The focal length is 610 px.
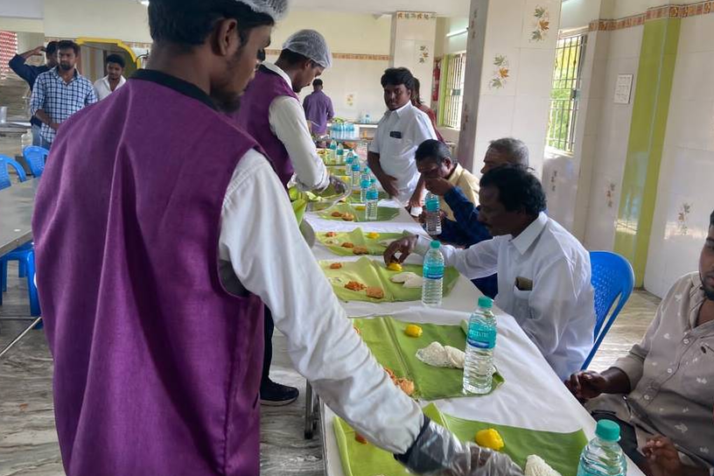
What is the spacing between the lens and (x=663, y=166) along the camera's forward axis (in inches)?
182

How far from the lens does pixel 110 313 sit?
865mm

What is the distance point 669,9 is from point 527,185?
3.16 m

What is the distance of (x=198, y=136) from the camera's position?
0.84 meters

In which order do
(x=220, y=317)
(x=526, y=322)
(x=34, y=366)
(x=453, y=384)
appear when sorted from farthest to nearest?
(x=34, y=366) → (x=526, y=322) → (x=453, y=384) → (x=220, y=317)

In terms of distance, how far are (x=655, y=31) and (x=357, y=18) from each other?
7163 millimetres

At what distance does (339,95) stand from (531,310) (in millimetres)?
9348

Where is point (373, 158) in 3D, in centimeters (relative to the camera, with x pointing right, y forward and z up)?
(13, 498, 64)

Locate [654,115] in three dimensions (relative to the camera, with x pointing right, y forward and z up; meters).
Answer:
(2.22, 4.63, 0.91)

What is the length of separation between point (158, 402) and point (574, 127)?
5719mm

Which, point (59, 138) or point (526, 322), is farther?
point (526, 322)

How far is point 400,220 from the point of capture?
11.2 ft

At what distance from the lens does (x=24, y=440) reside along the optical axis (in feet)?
8.15

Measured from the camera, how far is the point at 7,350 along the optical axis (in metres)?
3.06

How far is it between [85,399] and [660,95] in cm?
470

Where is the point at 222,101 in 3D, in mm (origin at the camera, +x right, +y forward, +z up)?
(-217, 984, 220)

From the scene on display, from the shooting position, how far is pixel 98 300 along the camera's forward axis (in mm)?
876

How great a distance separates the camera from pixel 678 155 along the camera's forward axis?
4455mm

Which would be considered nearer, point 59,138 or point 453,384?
point 59,138

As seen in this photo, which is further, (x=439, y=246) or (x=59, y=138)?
(x=439, y=246)

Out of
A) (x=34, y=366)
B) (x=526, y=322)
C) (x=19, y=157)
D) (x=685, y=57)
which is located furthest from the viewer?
(x=19, y=157)

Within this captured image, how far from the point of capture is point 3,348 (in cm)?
317

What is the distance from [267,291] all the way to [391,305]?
128 centimetres
